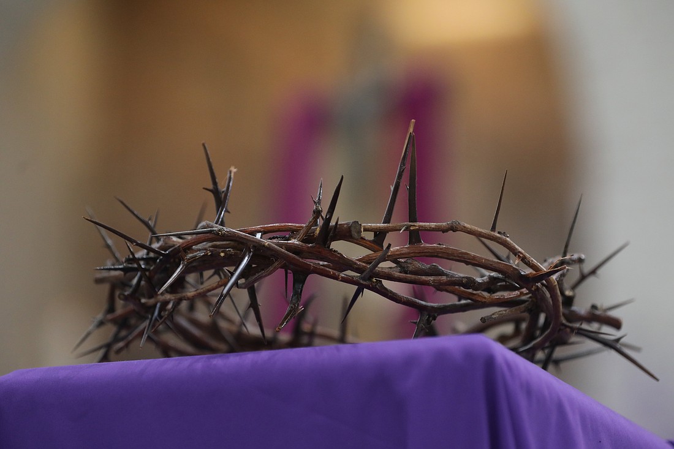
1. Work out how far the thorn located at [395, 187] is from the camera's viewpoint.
33.3 cm
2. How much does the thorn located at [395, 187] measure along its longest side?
5.1 cm
